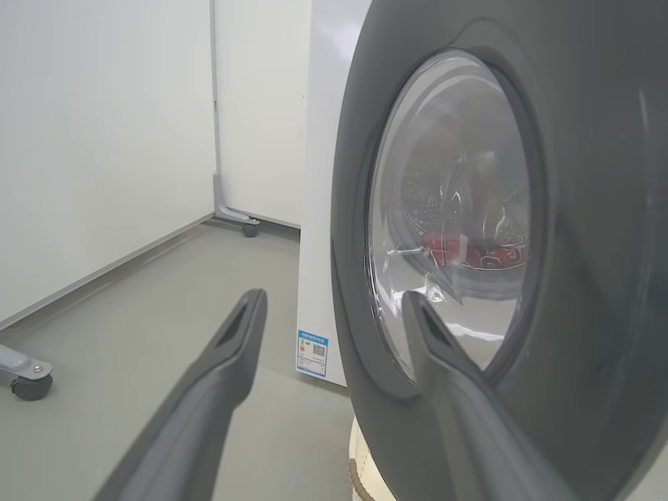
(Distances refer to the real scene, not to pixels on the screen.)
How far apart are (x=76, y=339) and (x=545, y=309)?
929mm

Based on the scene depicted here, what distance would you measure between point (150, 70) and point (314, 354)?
0.79 m

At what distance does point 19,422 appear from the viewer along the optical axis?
563 mm

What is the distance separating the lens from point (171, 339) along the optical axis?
2.561ft

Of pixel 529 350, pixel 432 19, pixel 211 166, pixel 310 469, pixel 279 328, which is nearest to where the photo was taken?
pixel 529 350

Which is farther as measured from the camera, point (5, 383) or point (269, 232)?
point (269, 232)

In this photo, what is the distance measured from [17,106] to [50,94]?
0.217ft

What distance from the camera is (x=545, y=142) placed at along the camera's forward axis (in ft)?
0.37

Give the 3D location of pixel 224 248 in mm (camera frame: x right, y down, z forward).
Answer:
(-379, -4, 1182)

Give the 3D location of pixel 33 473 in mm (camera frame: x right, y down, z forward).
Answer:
(-457, 339, 493)

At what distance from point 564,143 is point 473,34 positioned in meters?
0.07

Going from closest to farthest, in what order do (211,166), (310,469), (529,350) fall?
(529,350) < (310,469) < (211,166)

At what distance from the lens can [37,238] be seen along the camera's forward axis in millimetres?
703

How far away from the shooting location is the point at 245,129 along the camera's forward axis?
1.05 meters

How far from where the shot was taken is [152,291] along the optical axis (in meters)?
0.93

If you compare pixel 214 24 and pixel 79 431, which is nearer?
pixel 79 431

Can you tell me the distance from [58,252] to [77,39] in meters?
0.46

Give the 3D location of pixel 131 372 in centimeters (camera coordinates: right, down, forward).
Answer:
(-41.3, 25.1, 68.8)

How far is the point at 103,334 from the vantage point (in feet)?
2.53

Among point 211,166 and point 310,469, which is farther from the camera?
point 211,166

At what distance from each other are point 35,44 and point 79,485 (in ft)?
2.50

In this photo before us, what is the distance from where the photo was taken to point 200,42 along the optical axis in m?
0.93

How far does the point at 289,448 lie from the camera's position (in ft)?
1.90
